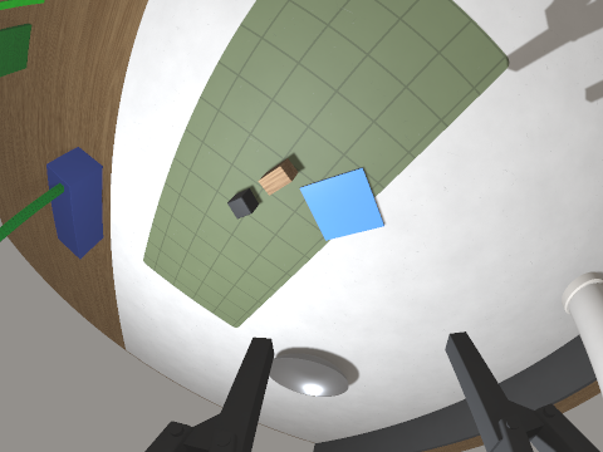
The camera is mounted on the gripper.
As the crow flies, the bowl at pixel (308, 374) to point (407, 235) is 0.457 metres.
As the crow flies, the block at pixel (278, 177) to point (444, 296) is 0.304 metres.
As the crow flies, point (190, 37) to the tile at pixel (343, 205) is 0.290 metres.
As the crow flies, point (596, 207) to point (268, 398) is 0.967 metres.
As the crow flies, point (431, 430) to point (373, 229) is 0.669 metres.
Along the camera's viewing axis, point (431, 430) is 0.594 metres out.
Comparing how far point (268, 398) and the block at pixel (278, 177) are from the camera, the farther is point (268, 398).
From the lens, the tile at pixel (343, 205) is about 0.348 metres away.
